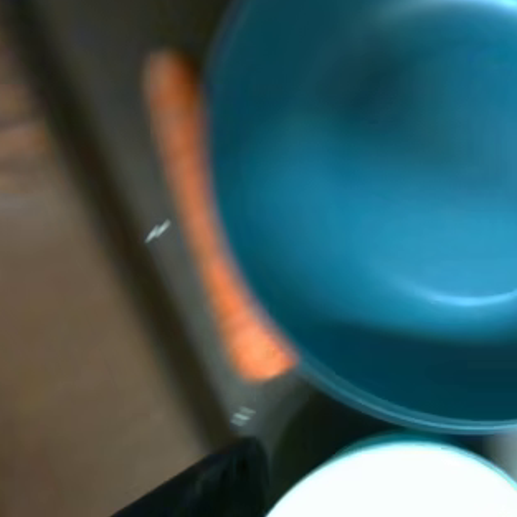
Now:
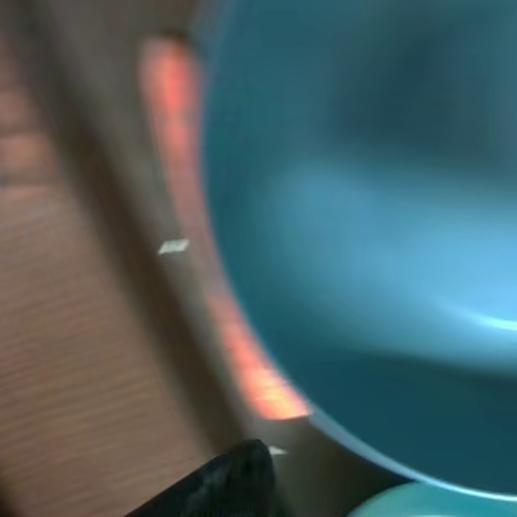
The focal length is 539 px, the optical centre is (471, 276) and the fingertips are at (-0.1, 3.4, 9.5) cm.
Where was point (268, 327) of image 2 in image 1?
[265, 294]
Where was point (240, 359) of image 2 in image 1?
[226, 325]
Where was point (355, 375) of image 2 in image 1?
[332, 335]
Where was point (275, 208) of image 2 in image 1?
[266, 188]
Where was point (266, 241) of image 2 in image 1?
[259, 221]
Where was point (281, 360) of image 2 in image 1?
[273, 318]
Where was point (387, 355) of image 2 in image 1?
[354, 325]
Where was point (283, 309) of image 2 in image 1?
[273, 281]
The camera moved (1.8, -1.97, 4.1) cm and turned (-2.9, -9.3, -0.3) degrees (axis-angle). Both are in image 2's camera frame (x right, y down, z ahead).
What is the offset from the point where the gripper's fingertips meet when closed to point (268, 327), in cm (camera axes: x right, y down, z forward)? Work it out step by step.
In image 1: (265, 294)
Lens distortion: small
With the camera's turn undone = (265, 294) rotated by (2.9, 9.3, 0.3) degrees = (360, 266)
Disparity in x = 360 − 268 = 92 px
Pixels from centre = 360 − 471 = -111 px
Depth = (focal length × move right − pixels from centre × move ahead) / disparity = (539 × 1.8 − (-111) × 4.1) / 92 = (970.2 − (-455.1)) / 92 = 1425.3 / 92 = 15.5 cm
Right of the camera = (x − centre x) × depth / focal length = (268 − 471) × 15.5 / 539 = -5.8 cm
Down from the camera = (y − centre y) × depth / focal length = (327 − 276) × 15.5 / 539 = 1.5 cm
Offset = (right, down, depth) − fingertips = (-5.8, 1.5, 15.5) − (-0.1, 3.4, 9.5) = (-5.7, -1.9, 6.0) cm
Between the fingers? no
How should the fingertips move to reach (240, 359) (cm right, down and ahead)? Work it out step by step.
In image 1: (226, 325)
Lens distortion: small
With the camera's turn undone = (226, 325) rotated by (2.9, 9.3, 0.3) degrees = (326, 295)
Disparity in x = 326 − 240 = 86 px
Pixels from centre = 326 − 471 = -145 px
Depth = (focal length × move right − pixels from centre × move ahead) / disparity = (539 × 1.8 − (-145) × 4.1) / 86 = (970.2 − (-594.5)) / 86 = 1564.7 / 86 = 18.2 cm
Right of the camera = (x − centre x) × depth / focal length = (240 − 471) × 18.2 / 539 = -7.8 cm
Down from the camera = (y − centre y) × depth / focal length = (359 − 276) × 18.2 / 539 = 2.8 cm
Offset = (right, down, depth) − fingertips = (-7.8, 2.8, 18.2) − (-0.1, 3.4, 9.5) = (-7.7, -0.6, 8.7) cm
Between the fingers? no
